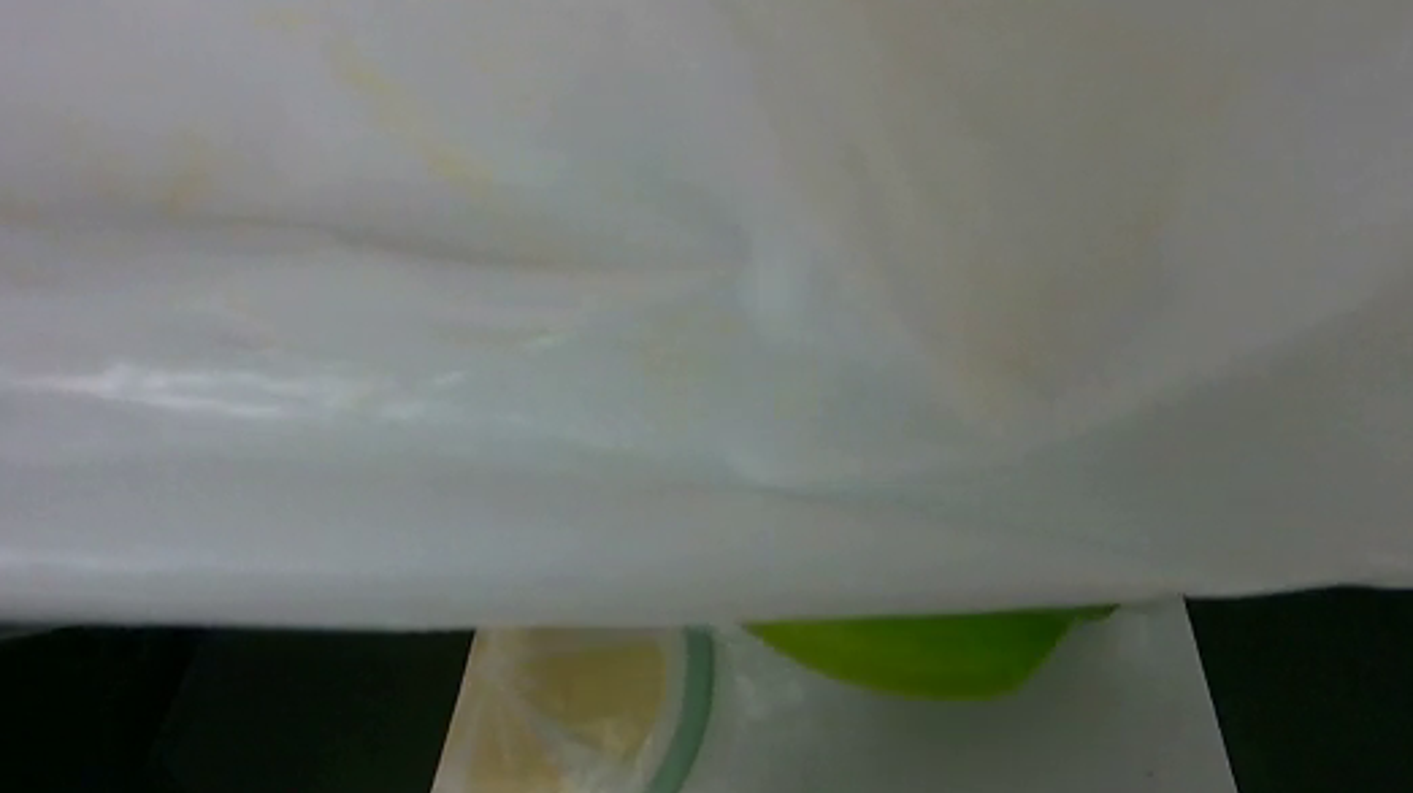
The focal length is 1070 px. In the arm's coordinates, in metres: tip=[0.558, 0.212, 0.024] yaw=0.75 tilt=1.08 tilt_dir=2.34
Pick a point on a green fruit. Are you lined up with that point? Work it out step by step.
Green fruit: at (927, 650)
Spot straight below the gripper: (835, 422)
Gap right in the image ≈ 0.014 m
Gap up in the image ≈ -0.033 m
Image right, in the arm's axes = (cos(yaw), sin(yaw)) = (cos(0.75), sin(0.75)) = (0.732, 0.682)
Image up, in the arm's axes = (-sin(yaw), cos(yaw)) = (-0.682, 0.732)
Move = gap right * image right + gap up * image up = 0.014 * (0.732, 0.682) + (-0.033) * (-0.682, 0.732) = (0.033, -0.015) m
Goal = tip + move = (0.558, 0.212) + (0.033, -0.015) = (0.591, 0.197) m
Length of the move = sqrt(0.033^2 + (-0.015)^2) = 0.036 m
Lined up (within 0.02 m)? 0.036 >= 0.02, so no
